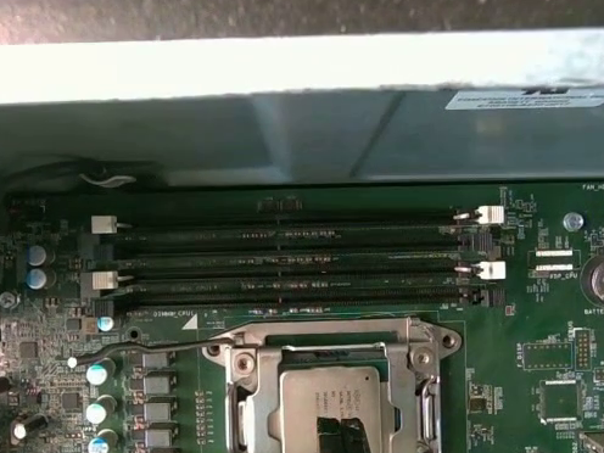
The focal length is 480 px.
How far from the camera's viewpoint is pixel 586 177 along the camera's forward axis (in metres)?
0.184

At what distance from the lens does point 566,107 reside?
94 mm

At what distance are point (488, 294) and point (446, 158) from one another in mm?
62

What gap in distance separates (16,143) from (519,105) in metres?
0.125

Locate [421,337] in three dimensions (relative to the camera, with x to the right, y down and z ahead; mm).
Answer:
(47, 44, 188)

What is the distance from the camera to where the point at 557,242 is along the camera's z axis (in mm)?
192

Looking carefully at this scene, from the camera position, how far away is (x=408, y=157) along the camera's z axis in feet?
0.479

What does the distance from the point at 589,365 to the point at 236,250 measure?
0.495ft

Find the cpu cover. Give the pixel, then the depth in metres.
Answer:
(253,404), 0.182 metres

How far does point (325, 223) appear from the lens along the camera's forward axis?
0.630ft

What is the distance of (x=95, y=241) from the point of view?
0.626 ft

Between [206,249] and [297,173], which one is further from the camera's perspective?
[206,249]

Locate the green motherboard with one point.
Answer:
(586, 368)

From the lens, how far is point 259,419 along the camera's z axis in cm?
18.2

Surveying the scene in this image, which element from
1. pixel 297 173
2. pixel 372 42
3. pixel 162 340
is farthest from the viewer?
pixel 162 340

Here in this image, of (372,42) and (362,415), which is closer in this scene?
(372,42)

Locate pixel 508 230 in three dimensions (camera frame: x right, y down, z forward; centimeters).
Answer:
(8.4, 0.2, 19.3)

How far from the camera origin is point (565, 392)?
18.9cm

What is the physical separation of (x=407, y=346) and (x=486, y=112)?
0.362 ft
